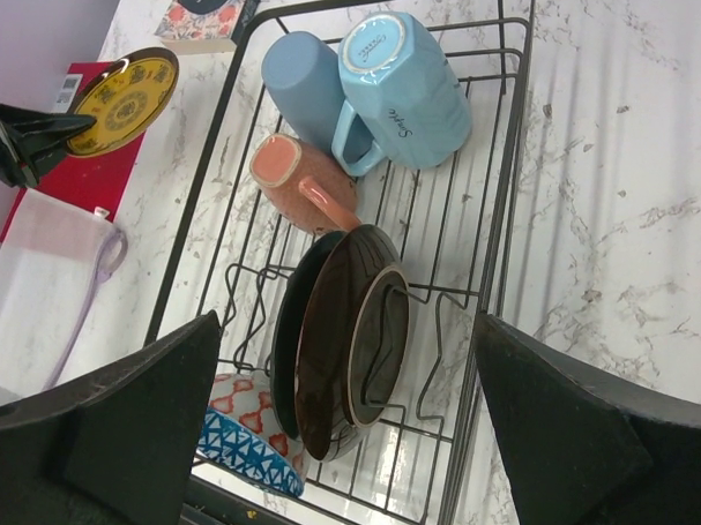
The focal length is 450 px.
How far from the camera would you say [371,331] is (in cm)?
28.4

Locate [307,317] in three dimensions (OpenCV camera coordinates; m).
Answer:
(-0.023, 0.030, 0.244)

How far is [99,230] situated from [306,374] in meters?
0.462

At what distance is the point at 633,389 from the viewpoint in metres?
0.086

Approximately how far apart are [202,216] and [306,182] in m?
0.226

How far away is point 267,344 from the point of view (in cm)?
43.7

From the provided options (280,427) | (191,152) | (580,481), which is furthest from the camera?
(191,152)

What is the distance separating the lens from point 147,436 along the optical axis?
0.097 metres

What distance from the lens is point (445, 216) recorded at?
394mm

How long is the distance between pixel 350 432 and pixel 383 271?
10.2 cm

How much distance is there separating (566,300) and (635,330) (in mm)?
48

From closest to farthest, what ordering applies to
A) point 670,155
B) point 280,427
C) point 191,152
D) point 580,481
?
point 580,481
point 280,427
point 670,155
point 191,152

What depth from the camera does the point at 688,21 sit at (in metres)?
0.351

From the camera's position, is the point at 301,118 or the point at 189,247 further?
the point at 189,247

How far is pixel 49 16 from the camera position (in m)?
0.713

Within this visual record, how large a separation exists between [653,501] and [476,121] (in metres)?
0.386

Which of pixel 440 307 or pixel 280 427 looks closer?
pixel 280 427

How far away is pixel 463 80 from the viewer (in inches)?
16.55

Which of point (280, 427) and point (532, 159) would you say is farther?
point (532, 159)

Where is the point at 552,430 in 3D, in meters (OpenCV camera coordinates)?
(0.042, 0.035, 0.092)

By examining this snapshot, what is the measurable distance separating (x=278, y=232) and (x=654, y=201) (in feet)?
1.078

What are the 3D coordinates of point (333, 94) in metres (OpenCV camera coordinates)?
(-0.013, -0.131, 0.351)

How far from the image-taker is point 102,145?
0.459 m
